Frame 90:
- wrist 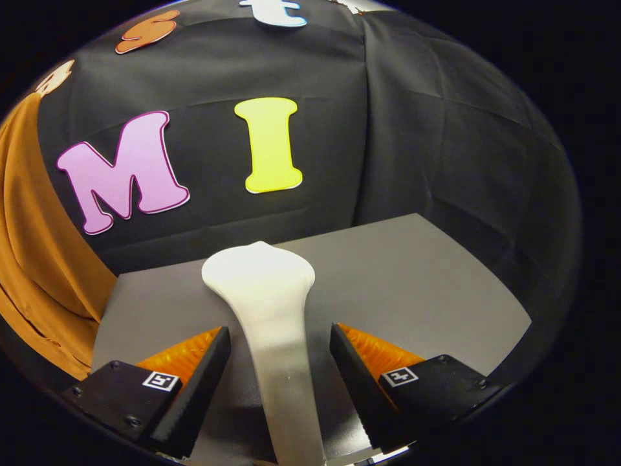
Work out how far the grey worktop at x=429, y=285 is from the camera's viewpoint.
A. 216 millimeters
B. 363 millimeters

A

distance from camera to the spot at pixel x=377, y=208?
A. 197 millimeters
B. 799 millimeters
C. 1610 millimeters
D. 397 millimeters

B

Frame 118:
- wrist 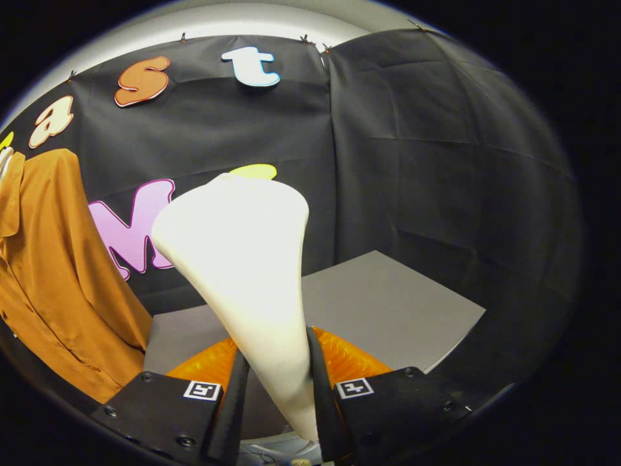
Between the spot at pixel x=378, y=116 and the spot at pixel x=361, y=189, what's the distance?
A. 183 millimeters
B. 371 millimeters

B

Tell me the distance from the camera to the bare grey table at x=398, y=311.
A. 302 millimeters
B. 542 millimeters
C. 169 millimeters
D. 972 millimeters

A

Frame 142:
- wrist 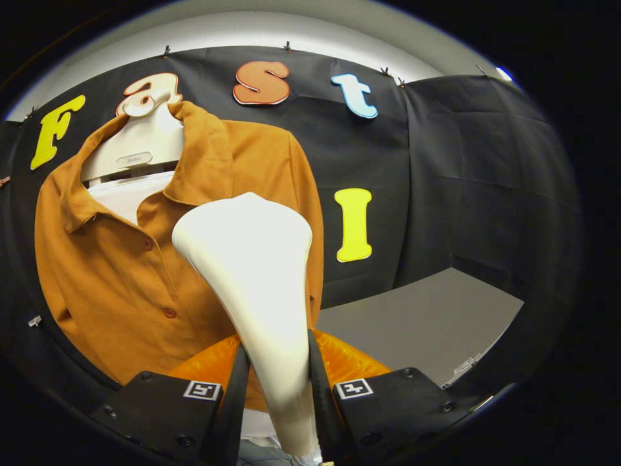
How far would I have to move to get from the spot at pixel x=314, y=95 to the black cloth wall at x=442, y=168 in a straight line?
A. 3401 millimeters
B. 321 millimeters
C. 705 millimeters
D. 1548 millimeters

C

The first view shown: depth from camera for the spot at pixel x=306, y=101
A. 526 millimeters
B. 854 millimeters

A

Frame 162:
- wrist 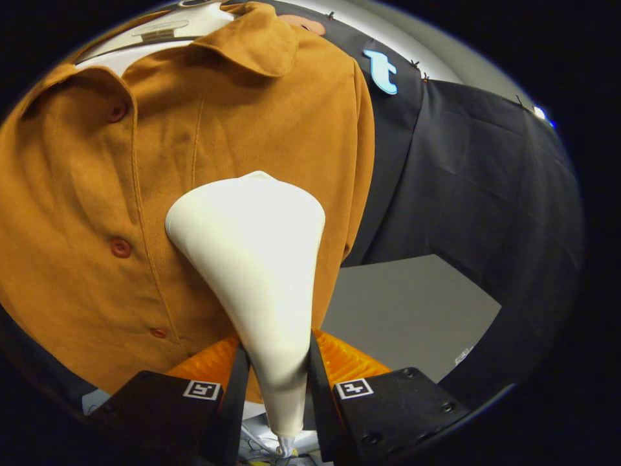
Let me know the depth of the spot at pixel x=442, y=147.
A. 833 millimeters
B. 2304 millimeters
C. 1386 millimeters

A

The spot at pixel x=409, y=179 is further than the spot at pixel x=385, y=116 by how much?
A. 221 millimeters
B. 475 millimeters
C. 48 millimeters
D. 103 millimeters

A

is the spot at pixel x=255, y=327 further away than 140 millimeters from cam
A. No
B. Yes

A

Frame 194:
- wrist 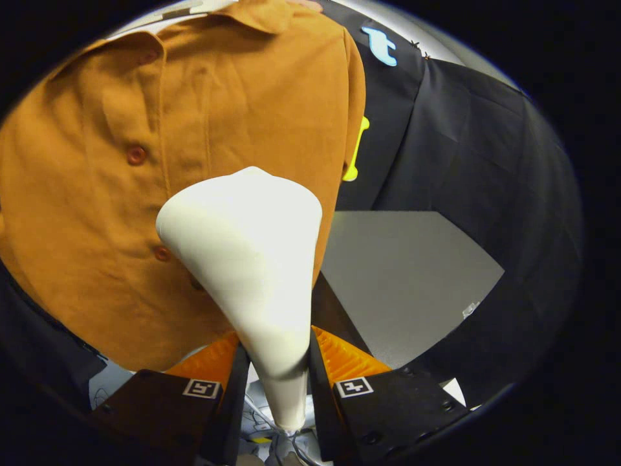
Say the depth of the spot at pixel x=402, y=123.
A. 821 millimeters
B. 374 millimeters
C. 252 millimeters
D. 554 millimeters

A

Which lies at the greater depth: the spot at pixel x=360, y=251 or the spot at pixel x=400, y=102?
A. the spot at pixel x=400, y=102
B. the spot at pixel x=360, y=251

A

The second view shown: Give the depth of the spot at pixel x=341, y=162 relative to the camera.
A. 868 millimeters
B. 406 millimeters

A

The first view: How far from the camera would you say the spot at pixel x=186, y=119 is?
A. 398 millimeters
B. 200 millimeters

A

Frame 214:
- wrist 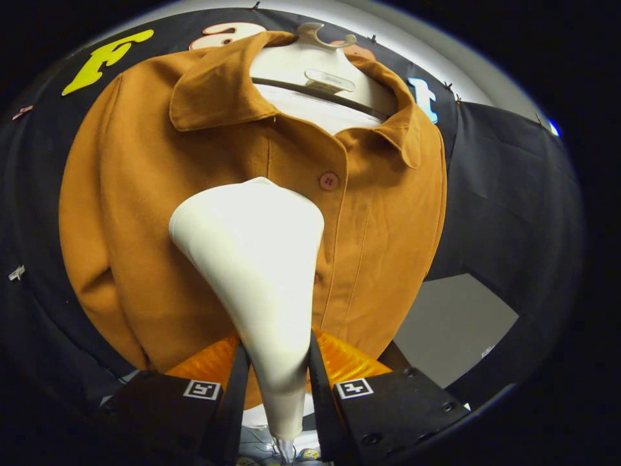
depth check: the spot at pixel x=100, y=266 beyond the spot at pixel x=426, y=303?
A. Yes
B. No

B

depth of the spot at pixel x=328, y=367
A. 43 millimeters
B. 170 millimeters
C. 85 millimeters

C

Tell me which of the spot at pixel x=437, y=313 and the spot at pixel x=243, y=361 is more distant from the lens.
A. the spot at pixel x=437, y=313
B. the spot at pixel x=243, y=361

A

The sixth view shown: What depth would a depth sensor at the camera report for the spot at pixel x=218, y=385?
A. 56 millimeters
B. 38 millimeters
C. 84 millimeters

A

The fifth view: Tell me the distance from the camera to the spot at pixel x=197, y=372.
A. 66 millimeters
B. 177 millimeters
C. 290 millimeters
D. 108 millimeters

A

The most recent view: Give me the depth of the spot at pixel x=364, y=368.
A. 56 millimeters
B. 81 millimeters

B

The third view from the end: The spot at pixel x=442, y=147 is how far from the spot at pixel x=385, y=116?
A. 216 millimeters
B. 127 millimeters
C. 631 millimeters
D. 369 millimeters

D

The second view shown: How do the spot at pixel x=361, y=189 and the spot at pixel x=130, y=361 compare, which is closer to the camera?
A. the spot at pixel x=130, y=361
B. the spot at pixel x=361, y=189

A

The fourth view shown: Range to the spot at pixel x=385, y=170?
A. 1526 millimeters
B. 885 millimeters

B

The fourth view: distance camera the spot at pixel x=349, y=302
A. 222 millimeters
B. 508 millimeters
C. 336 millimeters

C

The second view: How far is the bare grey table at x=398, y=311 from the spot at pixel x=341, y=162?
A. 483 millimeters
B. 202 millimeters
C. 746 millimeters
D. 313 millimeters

C

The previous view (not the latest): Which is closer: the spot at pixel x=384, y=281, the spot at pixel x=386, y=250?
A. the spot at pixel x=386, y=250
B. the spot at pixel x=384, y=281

B

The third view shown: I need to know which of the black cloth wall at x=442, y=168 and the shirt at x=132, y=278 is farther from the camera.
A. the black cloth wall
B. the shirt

A

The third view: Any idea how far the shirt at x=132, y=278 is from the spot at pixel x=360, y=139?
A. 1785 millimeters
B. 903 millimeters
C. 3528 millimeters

B

